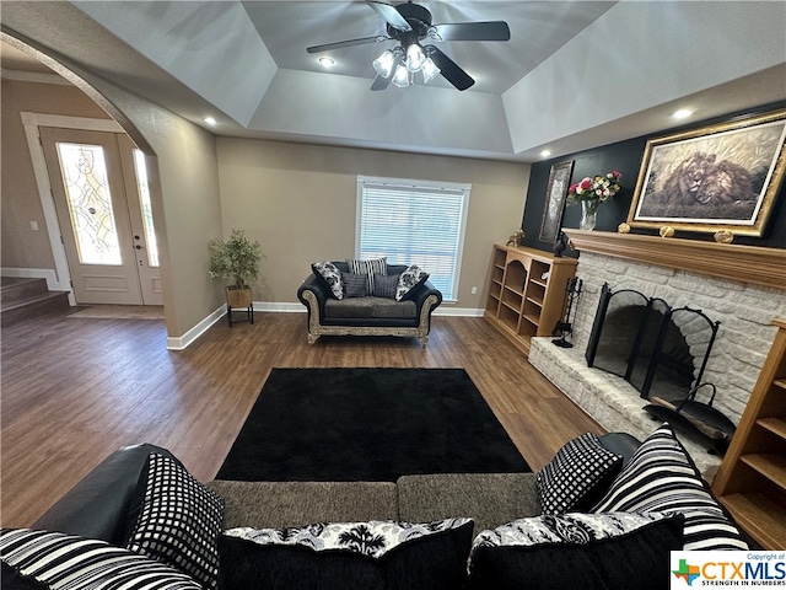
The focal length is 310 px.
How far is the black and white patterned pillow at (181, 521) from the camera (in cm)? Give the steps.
Edge pixels: (151, 453), (216, 589)
Physical size ≈ 42.5 cm
Apparent size = √((216 - 151)² + (589 - 453)²) = 151 px
Distance = focal length · physical size / apparent size = 310 · 42.5 / 151 = 87.3 cm
